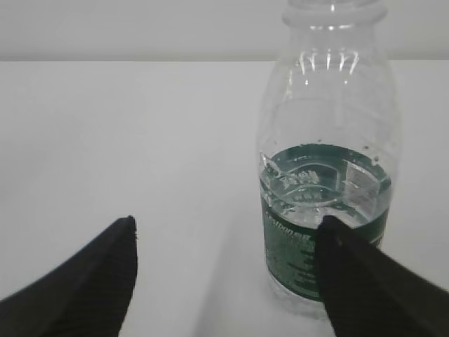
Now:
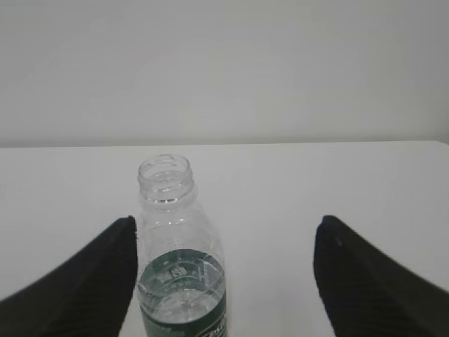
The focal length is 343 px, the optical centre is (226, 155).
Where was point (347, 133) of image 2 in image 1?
out of view
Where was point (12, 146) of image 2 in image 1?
[120, 58]
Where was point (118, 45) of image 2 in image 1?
out of view
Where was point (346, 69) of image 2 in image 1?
out of view
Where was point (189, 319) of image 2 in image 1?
hidden
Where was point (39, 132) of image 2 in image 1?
[146, 42]
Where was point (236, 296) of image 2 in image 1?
hidden
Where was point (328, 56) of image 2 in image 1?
out of view
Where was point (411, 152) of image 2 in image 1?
out of view
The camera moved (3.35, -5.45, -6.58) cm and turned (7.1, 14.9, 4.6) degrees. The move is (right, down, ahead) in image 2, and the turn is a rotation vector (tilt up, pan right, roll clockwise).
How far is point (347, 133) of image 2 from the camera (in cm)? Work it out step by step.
Match in image 1: out of view, so can't triangulate
Depth ≈ 55.7 cm
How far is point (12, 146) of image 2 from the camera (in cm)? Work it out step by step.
Match in image 1: (120, 58)
Lens distortion: small
Without the rotation = (120, 58) rotated by (-7.1, -14.9, -4.6) degrees = (9, 107)
Disparity in y = 107 − 146 = -39 px
Pixels from centre = 107 − 155 = -48 px
Depth = (focal length × move down − pixels from centre × move ahead) / disparity = (343 × (-5.45) − (-48) × (-6.58)) / (-39) = (-1869.35 − 315.84) / (-39) = -2185.19 / (-39) = 56.0 cm
